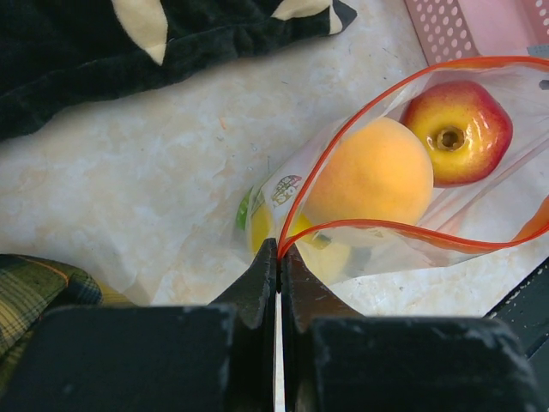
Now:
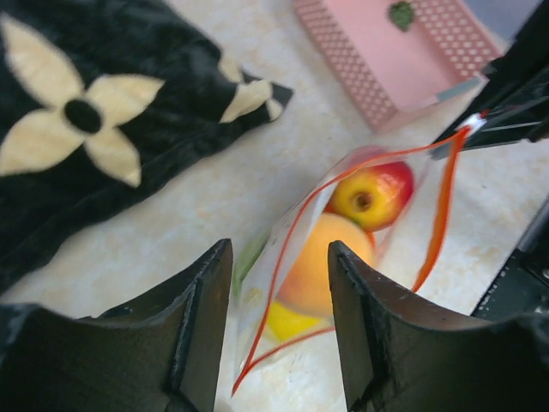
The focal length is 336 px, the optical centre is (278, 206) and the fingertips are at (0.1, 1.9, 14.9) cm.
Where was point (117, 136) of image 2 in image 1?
out of view
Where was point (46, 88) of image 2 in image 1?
out of view
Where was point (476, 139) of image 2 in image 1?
out of view
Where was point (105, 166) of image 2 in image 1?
[126, 23]
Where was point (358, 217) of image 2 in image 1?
[434, 157]
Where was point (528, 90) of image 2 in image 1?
out of view
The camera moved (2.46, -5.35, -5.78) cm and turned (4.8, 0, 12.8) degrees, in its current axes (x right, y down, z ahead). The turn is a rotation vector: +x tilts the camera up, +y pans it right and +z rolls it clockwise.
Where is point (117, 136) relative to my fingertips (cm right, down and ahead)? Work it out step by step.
Same point in image 1: out of view, so can't triangulate
Depth by eye: about 32.5 cm
Right of the camera: about -15.7 cm
Down from the camera: about -6.9 cm
Offset = (right, down, depth) - fingertips = (-15.7, -6.9, 32.5) - (0.1, 1.9, 14.9) = (-15.8, -8.8, 17.6) cm
Between the fingers? no
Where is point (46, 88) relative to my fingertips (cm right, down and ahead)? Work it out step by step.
Same point in image 1: out of view, so can't triangulate
Depth by eye: about 28.1 cm
Right of the camera: about -19.7 cm
Down from the camera: about -10.0 cm
Offset = (right, down, depth) - fingertips = (-19.7, -10.0, 28.1) - (0.1, 1.9, 14.9) = (-19.8, -11.9, 13.2) cm
Between the fingers? no
